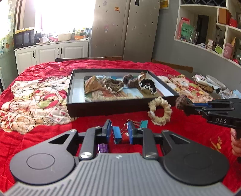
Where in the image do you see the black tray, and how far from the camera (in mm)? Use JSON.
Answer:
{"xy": [105, 107], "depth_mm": 256}

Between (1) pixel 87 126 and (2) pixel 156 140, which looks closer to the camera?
(2) pixel 156 140

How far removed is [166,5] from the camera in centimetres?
114.1

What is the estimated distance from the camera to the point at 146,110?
0.988ft

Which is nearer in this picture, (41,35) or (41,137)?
(41,137)

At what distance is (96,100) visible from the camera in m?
0.30

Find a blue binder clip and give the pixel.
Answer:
(117, 134)

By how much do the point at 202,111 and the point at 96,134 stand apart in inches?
7.74

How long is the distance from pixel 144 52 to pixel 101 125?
60.34 inches

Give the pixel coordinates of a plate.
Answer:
(217, 81)

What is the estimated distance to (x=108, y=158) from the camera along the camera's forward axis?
5.7 centimetres

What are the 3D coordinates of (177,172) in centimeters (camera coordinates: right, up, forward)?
(3.0, -4.0, 4.2)

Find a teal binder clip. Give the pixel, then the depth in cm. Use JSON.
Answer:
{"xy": [144, 123], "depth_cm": 25.1}

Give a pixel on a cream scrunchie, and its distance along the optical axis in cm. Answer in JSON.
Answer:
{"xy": [160, 111], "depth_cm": 30.5}

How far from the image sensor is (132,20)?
1.24 meters

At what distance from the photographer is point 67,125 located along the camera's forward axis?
0.22 meters

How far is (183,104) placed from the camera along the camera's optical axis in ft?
0.71

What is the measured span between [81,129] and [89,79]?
161 millimetres

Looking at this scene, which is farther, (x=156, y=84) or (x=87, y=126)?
(x=156, y=84)

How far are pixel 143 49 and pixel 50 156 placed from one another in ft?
5.48

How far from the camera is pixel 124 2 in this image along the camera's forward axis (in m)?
1.07

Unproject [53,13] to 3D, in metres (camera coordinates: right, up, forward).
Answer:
(-1.266, 1.578, 1.415)
